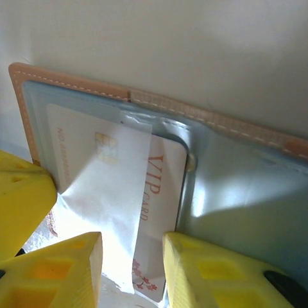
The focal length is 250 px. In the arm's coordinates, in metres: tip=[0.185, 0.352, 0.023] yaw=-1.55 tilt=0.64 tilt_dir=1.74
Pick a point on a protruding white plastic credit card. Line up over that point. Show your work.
Protruding white plastic credit card: at (161, 186)
Where the gripper would land: (141, 236)
Offset right in the image ≈ 0.007 m
Offset up in the image ≈ 0.027 m
Image right, in the arm's axes = (cos(yaw), sin(yaw)) = (cos(-1.55), sin(-1.55)) = (0.021, -1.000)
Image up, in the arm's axes = (-sin(yaw), cos(yaw)) = (1.000, 0.021)
Move = offset right × image right + offset up × image up = 0.007 × (0.021, -1.000) + 0.027 × (1.000, 0.021) = (0.027, -0.006) m
New position = tip + move = (0.185, 0.352) + (0.027, -0.006) = (0.212, 0.346) m
Length of the move = √(0.027² + (-0.006)²) = 0.028 m
Lined up already (within 0.02 m)? 0.028 ≥ 0.02, so no
